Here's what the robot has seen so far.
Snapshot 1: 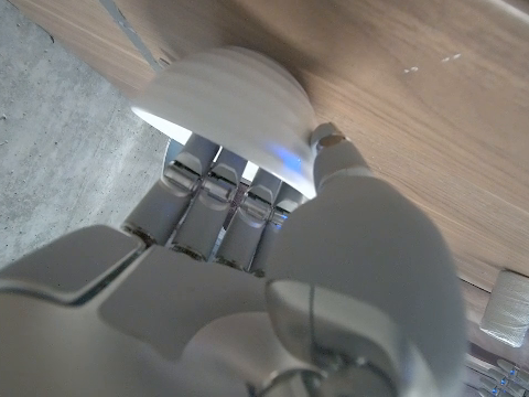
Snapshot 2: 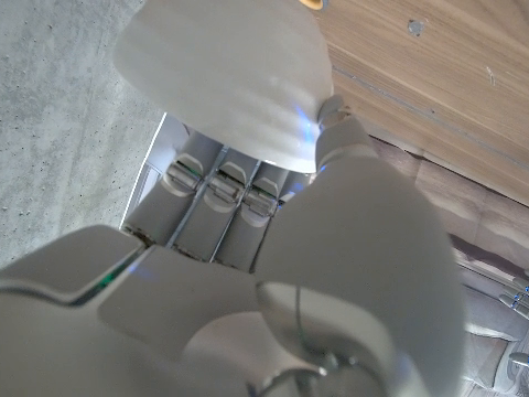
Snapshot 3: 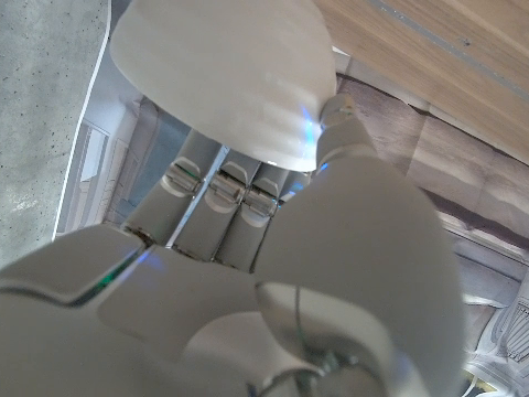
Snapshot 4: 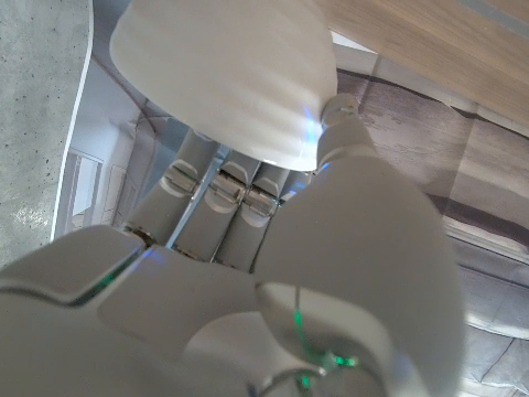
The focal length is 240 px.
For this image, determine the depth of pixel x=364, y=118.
52.6 centimeters.
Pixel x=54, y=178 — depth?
60.7 centimeters.
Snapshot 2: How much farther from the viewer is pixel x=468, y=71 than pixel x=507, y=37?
6.9 centimeters.
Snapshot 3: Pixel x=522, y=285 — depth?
75.8 centimeters.
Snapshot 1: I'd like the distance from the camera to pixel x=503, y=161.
14.3 centimeters.
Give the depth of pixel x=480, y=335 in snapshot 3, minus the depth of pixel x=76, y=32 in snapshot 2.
32.7 centimeters.
